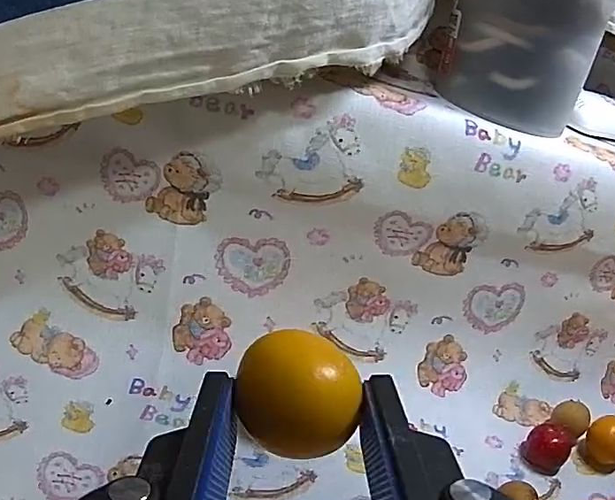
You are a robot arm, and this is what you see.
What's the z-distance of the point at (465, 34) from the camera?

About 24.7 centimeters

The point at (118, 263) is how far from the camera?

About 25.4 centimeters

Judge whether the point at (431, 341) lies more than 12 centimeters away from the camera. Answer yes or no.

Yes

